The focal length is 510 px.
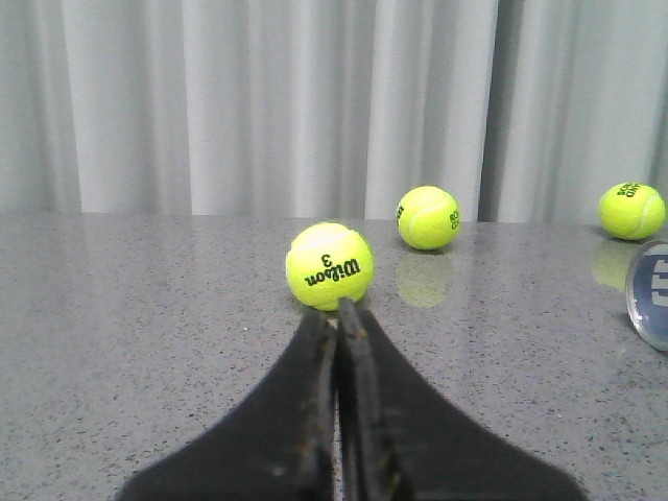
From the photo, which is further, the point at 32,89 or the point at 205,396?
the point at 32,89

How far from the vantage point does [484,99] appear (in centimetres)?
63.4

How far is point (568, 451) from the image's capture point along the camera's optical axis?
254 mm

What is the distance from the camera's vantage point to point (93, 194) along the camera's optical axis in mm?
676

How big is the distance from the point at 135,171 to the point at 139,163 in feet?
0.04

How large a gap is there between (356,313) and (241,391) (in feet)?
0.67

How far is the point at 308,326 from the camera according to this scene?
0.372ft

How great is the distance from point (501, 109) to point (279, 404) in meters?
0.64

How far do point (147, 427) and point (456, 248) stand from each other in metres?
0.38

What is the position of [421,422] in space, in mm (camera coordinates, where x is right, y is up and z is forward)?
(12, -27, 72)

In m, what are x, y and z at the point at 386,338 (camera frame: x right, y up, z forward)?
(0.010, -0.022, 0.103)

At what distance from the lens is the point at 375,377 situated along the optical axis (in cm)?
8.6

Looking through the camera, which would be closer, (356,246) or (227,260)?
(356,246)

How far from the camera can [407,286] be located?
1.496 feet

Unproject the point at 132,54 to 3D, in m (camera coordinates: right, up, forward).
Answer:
(-0.258, 0.220, 0.657)

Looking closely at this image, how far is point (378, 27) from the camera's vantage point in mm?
619

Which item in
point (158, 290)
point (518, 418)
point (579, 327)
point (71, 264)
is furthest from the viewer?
point (71, 264)

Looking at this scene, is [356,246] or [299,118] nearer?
[356,246]

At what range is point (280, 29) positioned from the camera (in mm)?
634

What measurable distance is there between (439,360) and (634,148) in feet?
1.56

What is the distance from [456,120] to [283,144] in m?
0.23

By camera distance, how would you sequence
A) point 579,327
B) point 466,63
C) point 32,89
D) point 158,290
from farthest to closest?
1. point 32,89
2. point 466,63
3. point 158,290
4. point 579,327

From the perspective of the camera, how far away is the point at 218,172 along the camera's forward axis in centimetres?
67.7
